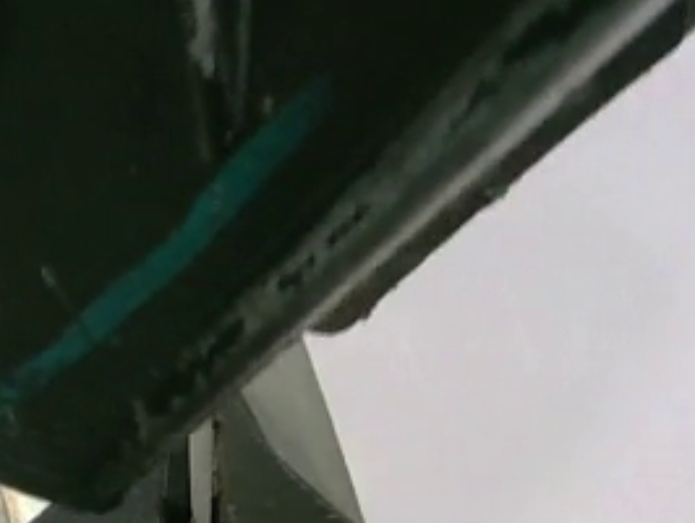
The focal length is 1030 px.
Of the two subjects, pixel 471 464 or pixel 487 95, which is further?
pixel 471 464

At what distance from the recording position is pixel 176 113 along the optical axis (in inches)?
2.50

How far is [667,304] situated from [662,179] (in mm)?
77

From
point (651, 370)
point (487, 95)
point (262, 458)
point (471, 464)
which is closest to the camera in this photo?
point (487, 95)

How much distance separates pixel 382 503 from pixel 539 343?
0.513ft

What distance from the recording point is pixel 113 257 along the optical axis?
0.069 m

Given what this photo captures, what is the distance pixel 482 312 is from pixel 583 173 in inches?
4.38

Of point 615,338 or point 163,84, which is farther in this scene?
point 615,338

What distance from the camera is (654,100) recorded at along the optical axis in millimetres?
668

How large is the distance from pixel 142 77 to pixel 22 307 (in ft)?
0.072

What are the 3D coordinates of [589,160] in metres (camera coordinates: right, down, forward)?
(0.152, -0.064, 0.683)

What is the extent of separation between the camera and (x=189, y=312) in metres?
0.068

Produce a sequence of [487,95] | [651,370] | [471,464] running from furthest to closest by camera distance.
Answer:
[471,464] → [651,370] → [487,95]

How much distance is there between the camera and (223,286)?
0.218 feet

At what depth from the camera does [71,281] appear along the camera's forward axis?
0.072 metres

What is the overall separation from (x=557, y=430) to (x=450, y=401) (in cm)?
7.4

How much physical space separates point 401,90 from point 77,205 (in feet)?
0.084

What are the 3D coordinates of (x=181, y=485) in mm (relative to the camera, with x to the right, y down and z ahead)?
(-16, 22, 99)

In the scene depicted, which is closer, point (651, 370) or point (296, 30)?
point (296, 30)

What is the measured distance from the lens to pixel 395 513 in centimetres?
71.5

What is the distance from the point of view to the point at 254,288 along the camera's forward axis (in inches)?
2.58

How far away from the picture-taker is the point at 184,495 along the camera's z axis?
96 millimetres

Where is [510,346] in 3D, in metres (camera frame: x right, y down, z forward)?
(0.105, 0.056, 0.691)
